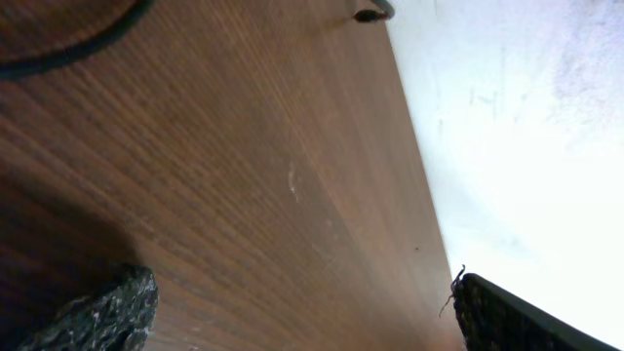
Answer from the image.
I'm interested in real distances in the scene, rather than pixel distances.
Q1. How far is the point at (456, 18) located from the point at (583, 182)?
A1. 8.2 inches

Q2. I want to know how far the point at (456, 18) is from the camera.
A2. 8.9 inches

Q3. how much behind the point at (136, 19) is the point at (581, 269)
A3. 12.5 inches

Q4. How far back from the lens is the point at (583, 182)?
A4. 11.7 inches

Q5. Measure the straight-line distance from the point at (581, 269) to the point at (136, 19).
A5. 21.4 inches

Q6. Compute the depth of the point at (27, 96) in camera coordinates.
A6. 3.0 inches

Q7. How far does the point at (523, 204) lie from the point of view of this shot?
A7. 14.1 inches

